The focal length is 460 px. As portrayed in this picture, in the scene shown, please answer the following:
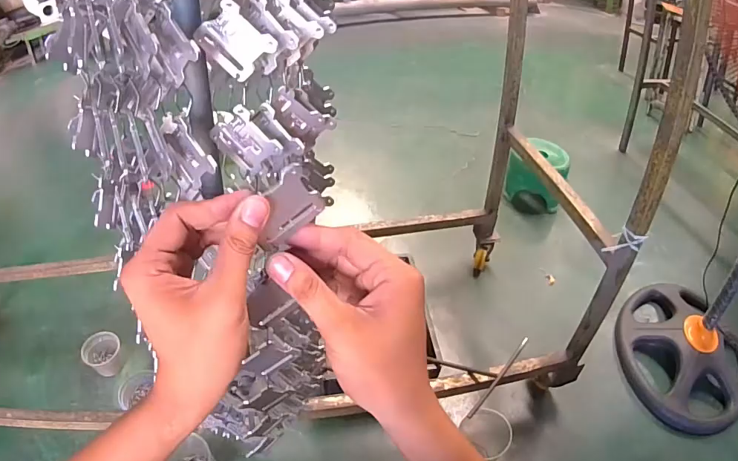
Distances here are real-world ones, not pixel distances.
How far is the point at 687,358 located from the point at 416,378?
105.6cm

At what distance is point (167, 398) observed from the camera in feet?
0.804

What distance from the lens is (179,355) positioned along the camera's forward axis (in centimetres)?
24.2

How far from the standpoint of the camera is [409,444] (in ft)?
0.913

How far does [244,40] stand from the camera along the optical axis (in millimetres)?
291

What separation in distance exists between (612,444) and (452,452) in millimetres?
785

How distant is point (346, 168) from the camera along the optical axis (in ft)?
5.629

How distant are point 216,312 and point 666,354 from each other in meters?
1.160

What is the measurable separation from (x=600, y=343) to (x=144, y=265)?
44.11 inches

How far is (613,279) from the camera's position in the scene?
0.703 meters

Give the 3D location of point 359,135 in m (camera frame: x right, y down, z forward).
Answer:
(-0.035, -0.410, 1.954)

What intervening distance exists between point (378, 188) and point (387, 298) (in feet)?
4.335

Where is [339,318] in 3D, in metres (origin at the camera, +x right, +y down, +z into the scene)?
(-0.017, 0.053, 0.274)

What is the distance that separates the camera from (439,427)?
0.281m

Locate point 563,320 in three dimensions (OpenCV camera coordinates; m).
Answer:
(0.544, 0.240, 1.165)

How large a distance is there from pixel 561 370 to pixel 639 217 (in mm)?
390

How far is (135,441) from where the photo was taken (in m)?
0.239

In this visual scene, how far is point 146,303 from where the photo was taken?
0.237 m
